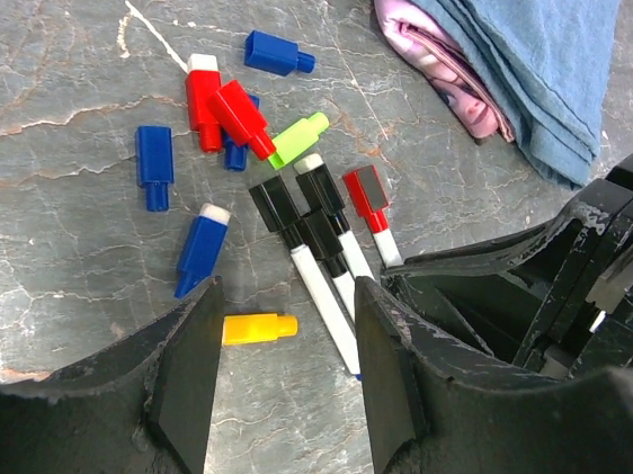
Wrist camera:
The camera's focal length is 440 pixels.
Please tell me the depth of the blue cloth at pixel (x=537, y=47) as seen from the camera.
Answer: 25.0 centimeters
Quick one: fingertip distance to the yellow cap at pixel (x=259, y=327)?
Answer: 4.3 centimeters
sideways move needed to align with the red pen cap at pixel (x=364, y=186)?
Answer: Right: 3.7 centimeters
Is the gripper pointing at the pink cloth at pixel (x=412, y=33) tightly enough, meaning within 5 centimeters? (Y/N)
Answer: N
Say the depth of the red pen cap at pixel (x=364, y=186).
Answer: 22.0 centimeters
